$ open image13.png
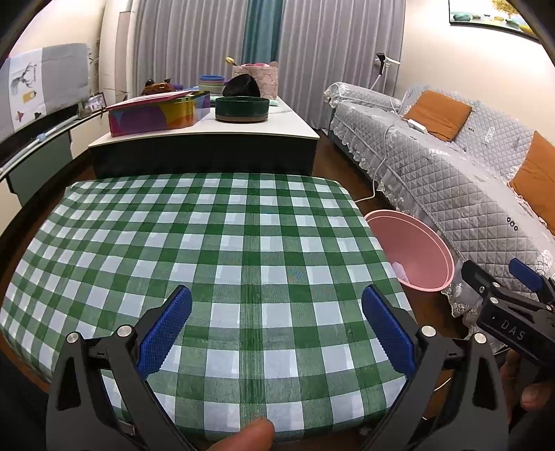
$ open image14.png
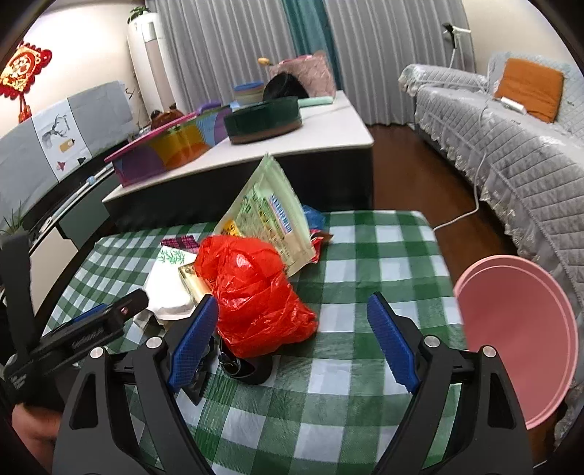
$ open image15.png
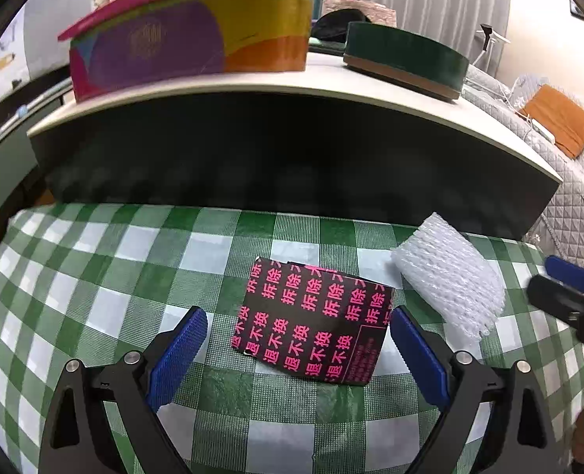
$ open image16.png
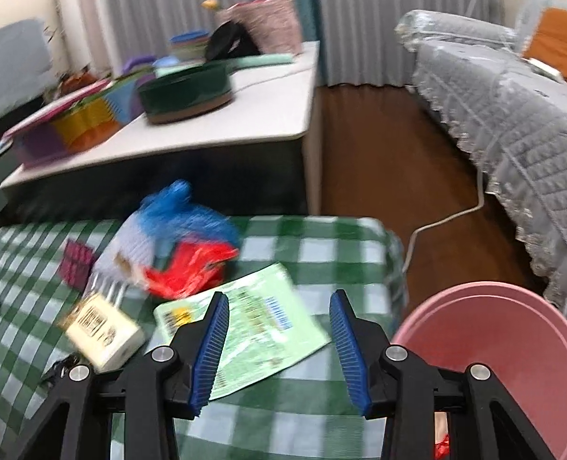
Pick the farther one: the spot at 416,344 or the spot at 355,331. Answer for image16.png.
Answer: spot at 416,344
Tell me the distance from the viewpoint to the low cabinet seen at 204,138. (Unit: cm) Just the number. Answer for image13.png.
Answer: 40.9
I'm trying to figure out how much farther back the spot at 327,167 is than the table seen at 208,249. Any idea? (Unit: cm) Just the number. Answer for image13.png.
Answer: 108.3
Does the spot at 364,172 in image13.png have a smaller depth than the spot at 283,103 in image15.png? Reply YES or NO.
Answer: NO
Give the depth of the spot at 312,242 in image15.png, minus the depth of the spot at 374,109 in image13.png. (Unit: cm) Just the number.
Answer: -124.3
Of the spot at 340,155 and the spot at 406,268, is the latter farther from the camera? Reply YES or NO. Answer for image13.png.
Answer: NO
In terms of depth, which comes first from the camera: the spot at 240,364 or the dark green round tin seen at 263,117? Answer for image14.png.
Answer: spot at 240,364
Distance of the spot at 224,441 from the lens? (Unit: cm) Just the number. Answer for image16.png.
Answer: 15.5
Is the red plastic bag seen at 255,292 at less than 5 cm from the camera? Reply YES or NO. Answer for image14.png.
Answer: NO
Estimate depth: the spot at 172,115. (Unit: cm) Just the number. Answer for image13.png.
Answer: 39.3
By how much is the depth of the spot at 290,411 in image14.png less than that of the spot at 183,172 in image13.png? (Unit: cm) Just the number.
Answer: 31.3
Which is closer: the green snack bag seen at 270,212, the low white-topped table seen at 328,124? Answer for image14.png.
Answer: green snack bag
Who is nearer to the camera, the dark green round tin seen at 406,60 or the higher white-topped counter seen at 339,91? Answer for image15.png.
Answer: higher white-topped counter
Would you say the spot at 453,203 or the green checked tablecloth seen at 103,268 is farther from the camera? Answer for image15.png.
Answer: spot at 453,203
